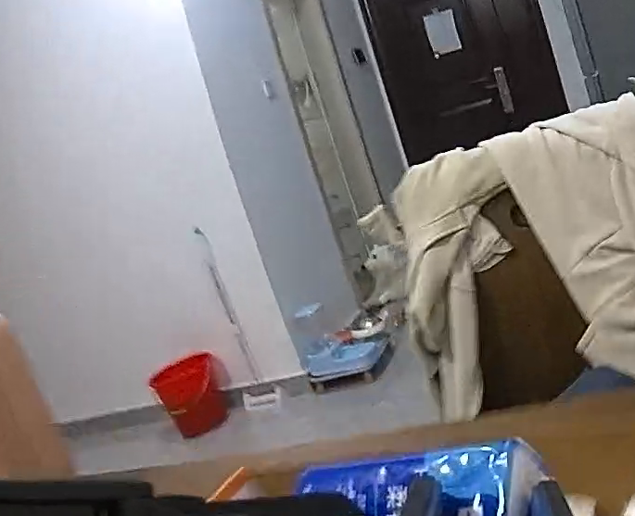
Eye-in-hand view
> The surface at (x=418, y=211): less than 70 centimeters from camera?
No
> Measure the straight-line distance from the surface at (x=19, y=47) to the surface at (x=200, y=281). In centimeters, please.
151.6
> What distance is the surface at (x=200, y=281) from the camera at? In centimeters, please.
303.5
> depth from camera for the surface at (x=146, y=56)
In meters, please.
2.843
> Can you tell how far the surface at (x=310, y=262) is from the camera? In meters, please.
3.314
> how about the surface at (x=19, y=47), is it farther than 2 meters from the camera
Yes
